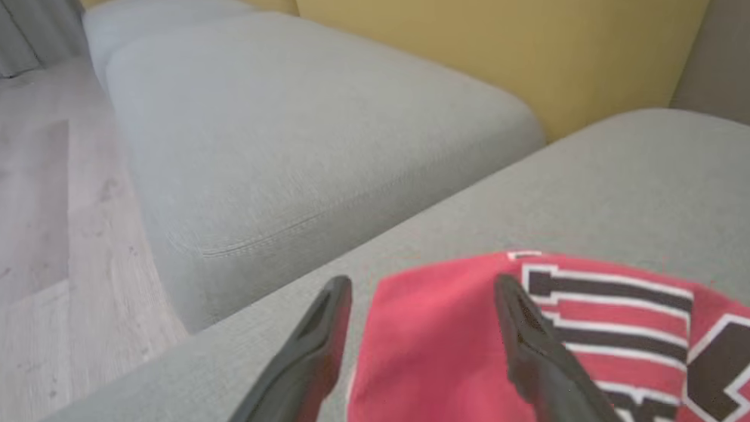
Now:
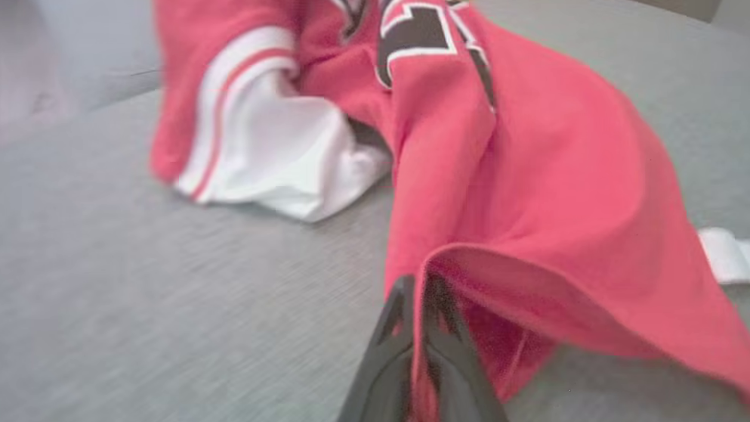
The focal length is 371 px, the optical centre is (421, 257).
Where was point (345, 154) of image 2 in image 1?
out of view
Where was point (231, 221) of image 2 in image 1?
out of view
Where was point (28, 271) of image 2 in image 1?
out of view
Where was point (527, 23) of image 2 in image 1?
[662, 215]
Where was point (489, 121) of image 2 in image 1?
out of view
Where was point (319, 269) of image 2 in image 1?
out of view
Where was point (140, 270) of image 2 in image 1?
out of view
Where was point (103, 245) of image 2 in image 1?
out of view
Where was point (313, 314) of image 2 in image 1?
out of view
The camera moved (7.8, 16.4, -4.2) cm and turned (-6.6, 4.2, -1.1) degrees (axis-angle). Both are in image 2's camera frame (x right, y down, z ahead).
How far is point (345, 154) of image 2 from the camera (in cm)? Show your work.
Same point in image 1: out of view, so can't triangulate
Depth by eye ≈ 18.0 cm
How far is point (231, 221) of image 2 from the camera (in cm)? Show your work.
Same point in image 1: out of view, so can't triangulate
Depth by eye ≈ 17.4 cm
